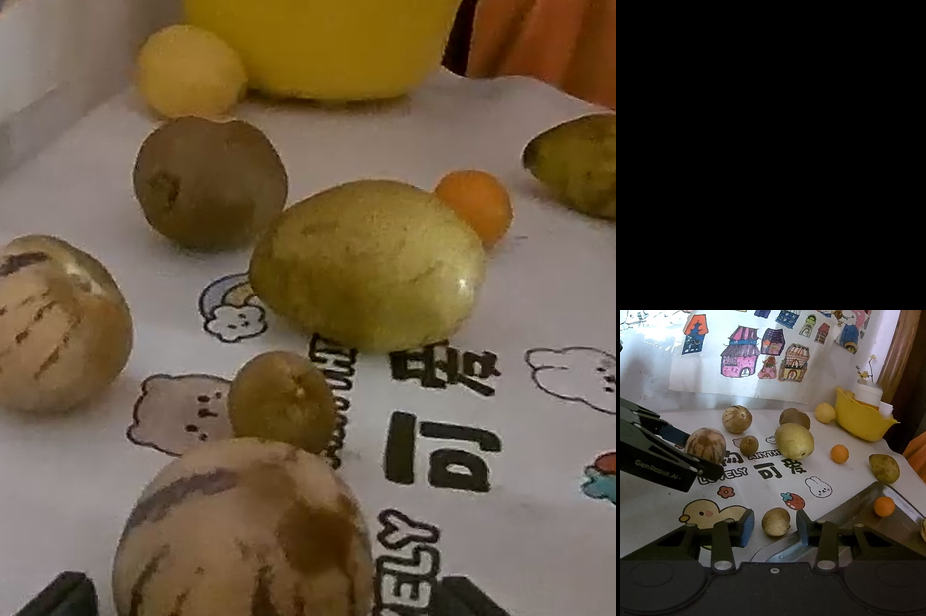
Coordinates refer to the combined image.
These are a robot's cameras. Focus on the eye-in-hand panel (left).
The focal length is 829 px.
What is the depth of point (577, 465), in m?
0.224
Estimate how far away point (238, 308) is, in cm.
28.1
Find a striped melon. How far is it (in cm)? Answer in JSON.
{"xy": [245, 573], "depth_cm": 13.1}
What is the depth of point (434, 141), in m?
0.455
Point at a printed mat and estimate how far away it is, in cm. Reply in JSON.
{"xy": [489, 501], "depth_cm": 20.9}
